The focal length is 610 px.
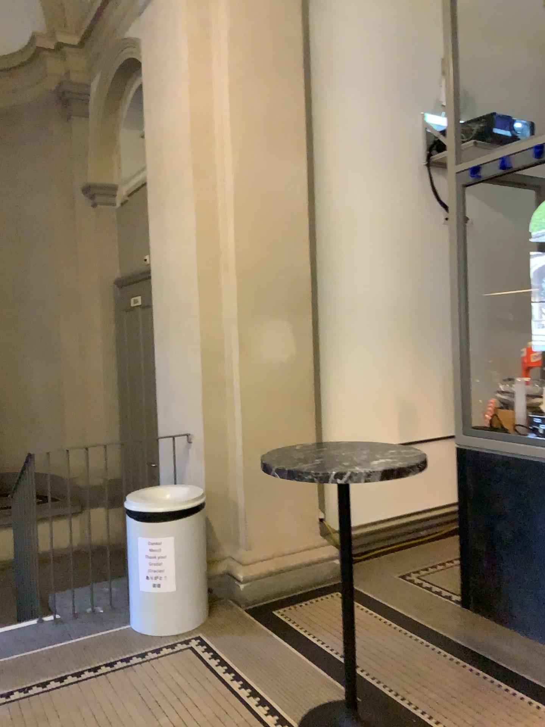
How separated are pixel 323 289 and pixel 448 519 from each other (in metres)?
2.07

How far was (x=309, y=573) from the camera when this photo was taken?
12.7 ft

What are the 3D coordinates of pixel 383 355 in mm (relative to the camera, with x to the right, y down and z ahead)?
(860, -4, 4660)

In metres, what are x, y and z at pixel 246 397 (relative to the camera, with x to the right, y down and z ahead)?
(-0.15, 0.26, 3.73)

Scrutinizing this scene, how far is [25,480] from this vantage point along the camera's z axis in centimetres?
372

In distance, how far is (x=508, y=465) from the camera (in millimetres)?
3160

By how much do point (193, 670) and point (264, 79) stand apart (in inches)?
132

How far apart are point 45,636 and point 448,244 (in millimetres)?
3800

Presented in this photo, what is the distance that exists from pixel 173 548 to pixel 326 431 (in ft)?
4.98

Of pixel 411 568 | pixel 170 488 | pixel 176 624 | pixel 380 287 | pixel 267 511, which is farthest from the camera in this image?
pixel 380 287

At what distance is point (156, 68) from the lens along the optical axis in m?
4.22

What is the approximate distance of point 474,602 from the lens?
3418 mm

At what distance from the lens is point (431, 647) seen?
119 inches

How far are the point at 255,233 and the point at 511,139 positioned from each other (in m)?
1.52

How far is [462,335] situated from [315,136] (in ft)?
6.11

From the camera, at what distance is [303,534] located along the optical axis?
396cm

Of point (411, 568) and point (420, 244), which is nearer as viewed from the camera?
point (411, 568)

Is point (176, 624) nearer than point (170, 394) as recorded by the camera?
Yes

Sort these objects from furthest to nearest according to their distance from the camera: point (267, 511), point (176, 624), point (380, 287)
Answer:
point (380, 287) → point (267, 511) → point (176, 624)

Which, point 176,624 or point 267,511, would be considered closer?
point 176,624

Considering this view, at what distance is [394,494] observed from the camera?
4586mm

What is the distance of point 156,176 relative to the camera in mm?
4320

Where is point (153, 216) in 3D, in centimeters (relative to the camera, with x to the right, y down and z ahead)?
(-85, -101, 438)
